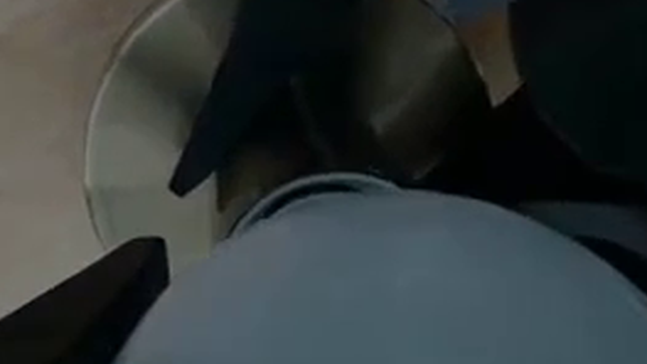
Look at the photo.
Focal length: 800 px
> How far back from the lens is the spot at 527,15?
Maybe 7.2cm.
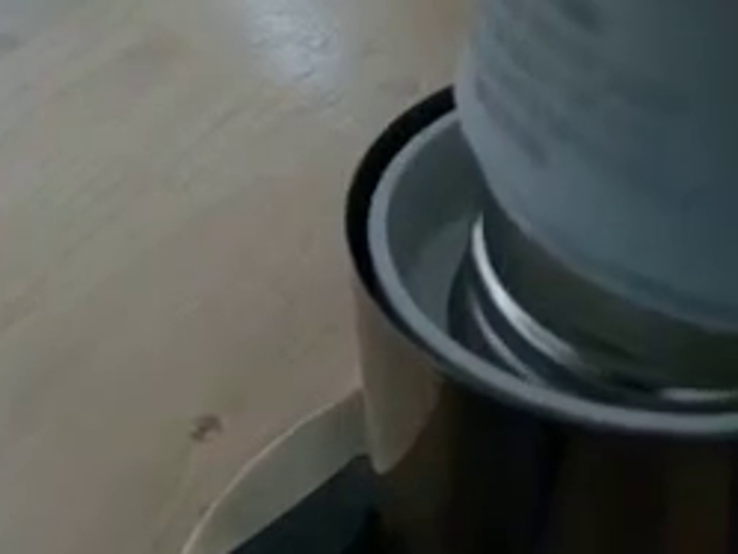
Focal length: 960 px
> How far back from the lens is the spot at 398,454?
Maybe 7.5cm.
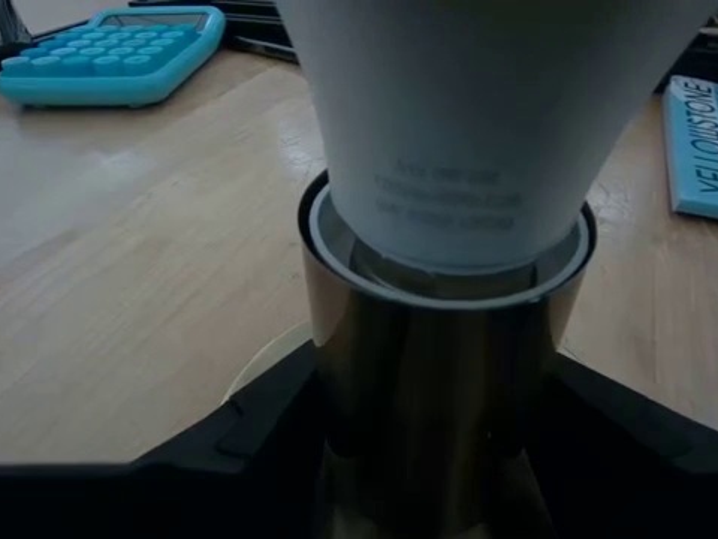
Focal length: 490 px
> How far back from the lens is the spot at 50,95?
Maybe 29.1cm.
